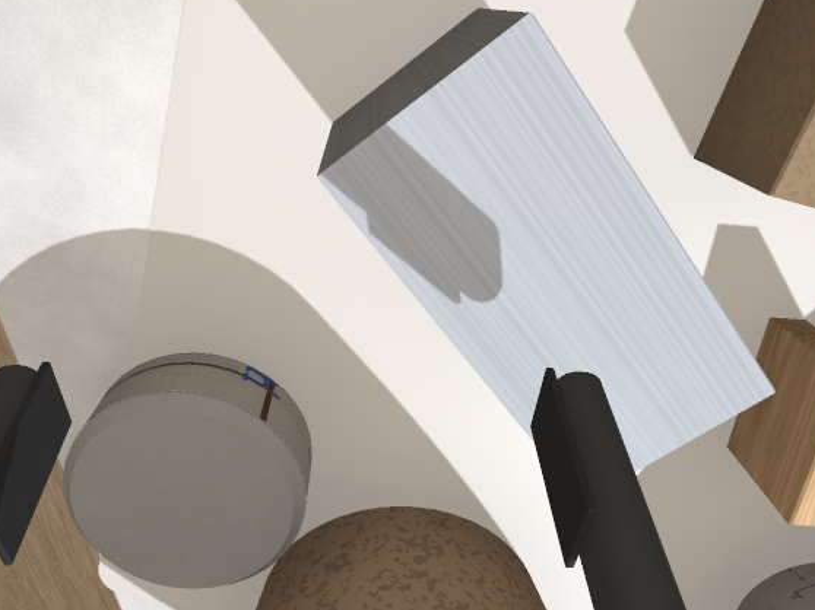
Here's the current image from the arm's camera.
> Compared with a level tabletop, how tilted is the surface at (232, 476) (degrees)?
0°
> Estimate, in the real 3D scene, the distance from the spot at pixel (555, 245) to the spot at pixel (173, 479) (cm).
15 cm
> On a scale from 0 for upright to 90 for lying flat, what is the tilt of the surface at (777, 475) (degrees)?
0°
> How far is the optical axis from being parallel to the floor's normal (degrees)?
25°
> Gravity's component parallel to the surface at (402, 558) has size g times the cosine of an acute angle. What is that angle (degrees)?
7°
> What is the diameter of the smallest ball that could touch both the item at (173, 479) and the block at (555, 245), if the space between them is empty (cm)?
8 cm
